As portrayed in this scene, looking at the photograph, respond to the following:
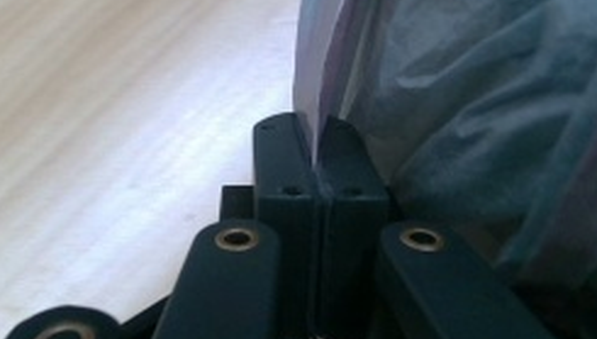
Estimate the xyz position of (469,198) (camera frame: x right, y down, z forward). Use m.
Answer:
(0.030, 0.005, 0.097)

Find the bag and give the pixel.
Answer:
[542,67]

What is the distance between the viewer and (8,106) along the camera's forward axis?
0.962ft

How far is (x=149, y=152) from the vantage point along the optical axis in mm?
304

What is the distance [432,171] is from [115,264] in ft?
0.745

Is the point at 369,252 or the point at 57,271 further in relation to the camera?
the point at 57,271

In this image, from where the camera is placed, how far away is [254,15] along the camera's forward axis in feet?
1.122

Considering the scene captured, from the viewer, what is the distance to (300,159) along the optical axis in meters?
0.102

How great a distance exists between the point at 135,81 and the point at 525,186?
26.9 cm

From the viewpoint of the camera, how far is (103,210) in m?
0.290

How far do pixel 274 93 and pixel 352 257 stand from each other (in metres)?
0.249

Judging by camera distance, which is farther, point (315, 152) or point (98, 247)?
point (98, 247)

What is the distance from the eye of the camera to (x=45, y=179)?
0.943 feet

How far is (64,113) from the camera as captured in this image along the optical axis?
29.9 centimetres

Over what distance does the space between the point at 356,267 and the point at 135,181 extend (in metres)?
0.231

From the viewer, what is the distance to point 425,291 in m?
0.068

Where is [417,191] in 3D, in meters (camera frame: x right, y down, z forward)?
(0.024, 0.004, 0.107)

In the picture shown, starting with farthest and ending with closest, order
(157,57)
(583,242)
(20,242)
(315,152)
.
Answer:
1. (157,57)
2. (20,242)
3. (315,152)
4. (583,242)
